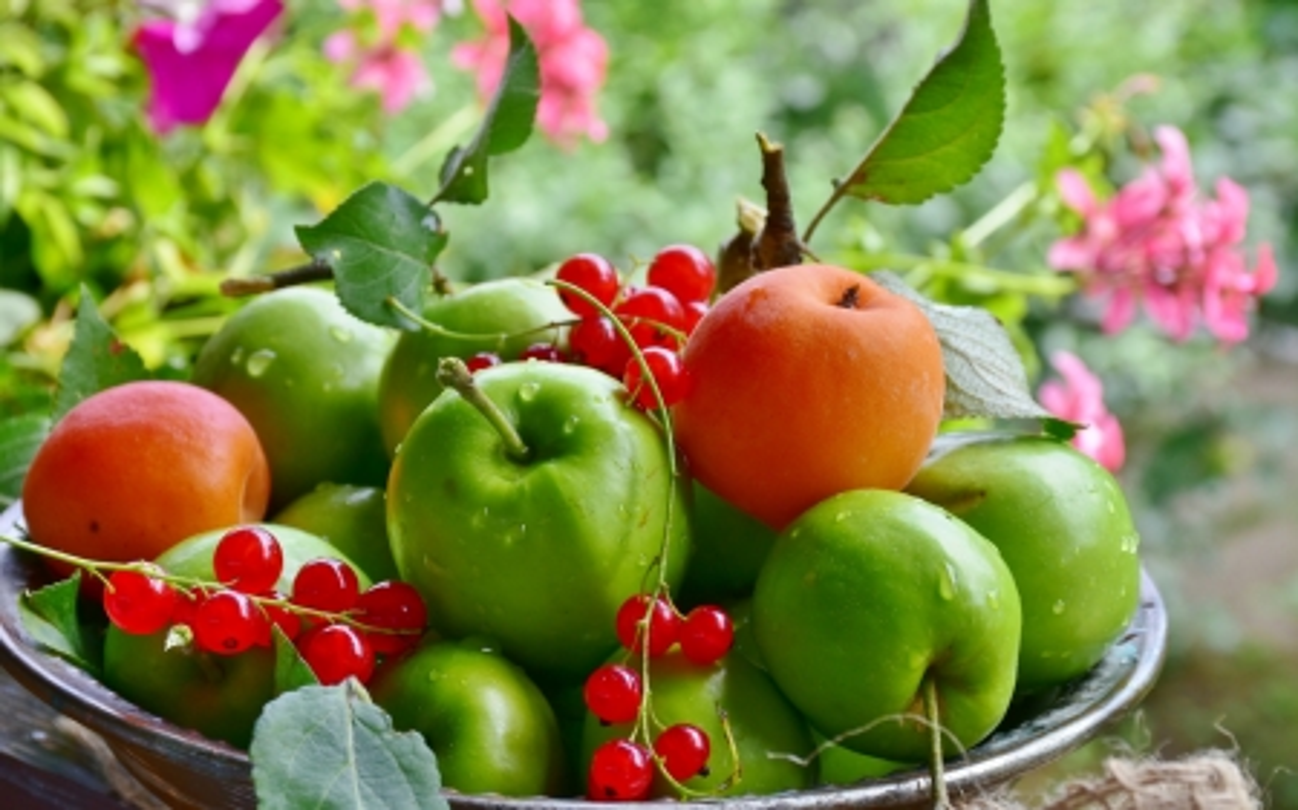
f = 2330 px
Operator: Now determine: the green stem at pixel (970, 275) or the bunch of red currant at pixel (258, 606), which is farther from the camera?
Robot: The green stem sits farther back.
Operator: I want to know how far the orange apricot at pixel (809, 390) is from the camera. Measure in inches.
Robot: It's about 16.4 inches away.
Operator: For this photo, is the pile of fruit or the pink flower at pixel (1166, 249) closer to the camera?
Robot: The pile of fruit, by the look of it.
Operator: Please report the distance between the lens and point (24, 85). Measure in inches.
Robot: 29.3 inches or so.
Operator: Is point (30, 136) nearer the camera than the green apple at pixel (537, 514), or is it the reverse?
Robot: That would be the green apple at pixel (537, 514).
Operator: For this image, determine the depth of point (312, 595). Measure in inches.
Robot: 16.2 inches, roughly.
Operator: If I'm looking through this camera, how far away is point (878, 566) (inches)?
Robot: Roughly 15.8 inches.
